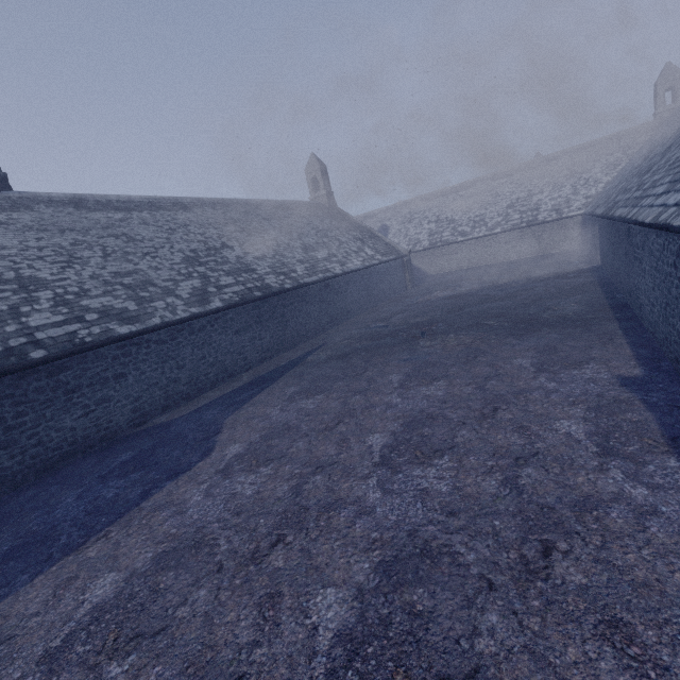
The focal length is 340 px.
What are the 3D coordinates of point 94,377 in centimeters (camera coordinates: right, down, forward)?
(-708, 109, 979)

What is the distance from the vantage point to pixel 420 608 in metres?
3.43

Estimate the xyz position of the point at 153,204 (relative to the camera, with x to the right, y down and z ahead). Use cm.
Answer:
(-976, -709, 1780)

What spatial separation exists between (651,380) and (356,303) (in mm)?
16644

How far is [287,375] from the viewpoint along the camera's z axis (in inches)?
490

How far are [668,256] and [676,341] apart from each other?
1.63m

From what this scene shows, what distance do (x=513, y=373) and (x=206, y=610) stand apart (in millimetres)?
7538

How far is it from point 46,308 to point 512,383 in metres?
12.8

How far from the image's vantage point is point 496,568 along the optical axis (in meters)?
3.64

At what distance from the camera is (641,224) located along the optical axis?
7.72 m

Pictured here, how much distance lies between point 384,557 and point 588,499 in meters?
2.63

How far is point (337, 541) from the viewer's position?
4492mm

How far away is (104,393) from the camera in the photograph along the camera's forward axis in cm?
998

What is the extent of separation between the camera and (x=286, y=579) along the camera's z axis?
4105mm

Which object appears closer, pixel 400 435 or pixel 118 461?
pixel 400 435

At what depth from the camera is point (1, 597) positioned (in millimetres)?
4902

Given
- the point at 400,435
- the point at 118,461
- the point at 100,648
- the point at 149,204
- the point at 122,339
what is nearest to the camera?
the point at 100,648

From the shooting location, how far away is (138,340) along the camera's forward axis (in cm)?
1087

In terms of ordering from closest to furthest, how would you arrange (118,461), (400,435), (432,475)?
(432,475)
(400,435)
(118,461)

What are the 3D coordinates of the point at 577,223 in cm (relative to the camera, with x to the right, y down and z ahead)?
(2058, -1008, 2947)

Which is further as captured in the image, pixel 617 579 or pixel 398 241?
pixel 398 241

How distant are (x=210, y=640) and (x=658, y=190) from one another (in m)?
12.6

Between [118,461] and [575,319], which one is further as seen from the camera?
[575,319]
